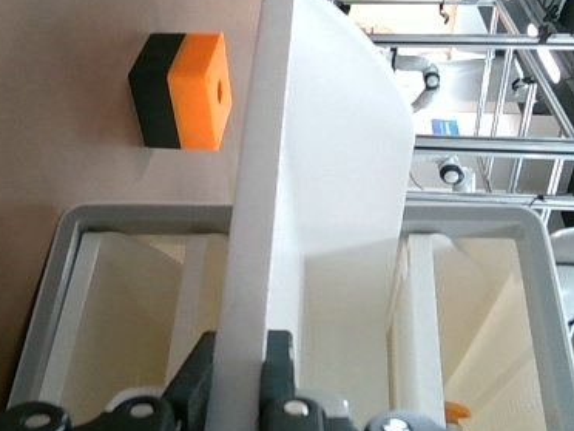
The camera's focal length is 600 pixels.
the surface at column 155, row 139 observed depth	50.9 cm.
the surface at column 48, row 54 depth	33.8 cm.
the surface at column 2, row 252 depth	30.7 cm.
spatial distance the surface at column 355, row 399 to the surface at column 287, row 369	23.1 cm.
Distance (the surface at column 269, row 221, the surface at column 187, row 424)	5.4 cm.
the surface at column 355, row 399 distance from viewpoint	35.8 cm.
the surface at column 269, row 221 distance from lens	15.8 cm.
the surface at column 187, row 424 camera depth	12.5 cm.
